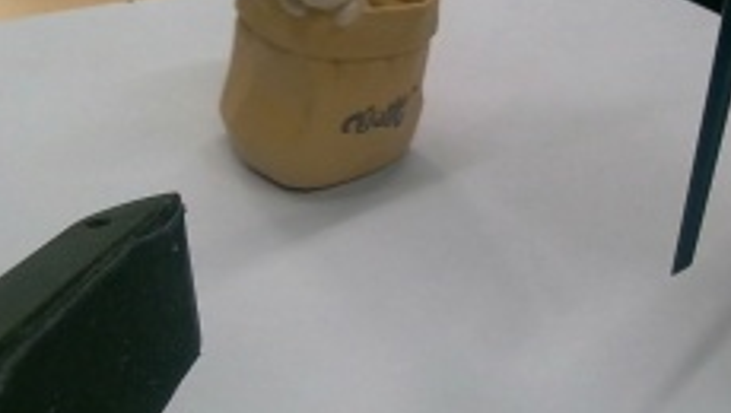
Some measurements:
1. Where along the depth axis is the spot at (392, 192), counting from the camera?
29.4 centimeters
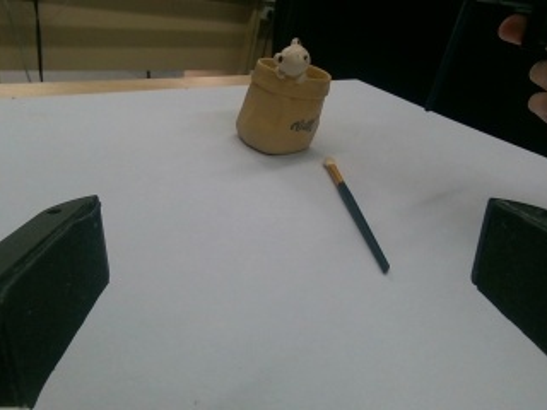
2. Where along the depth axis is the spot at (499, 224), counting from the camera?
8.8 centimeters
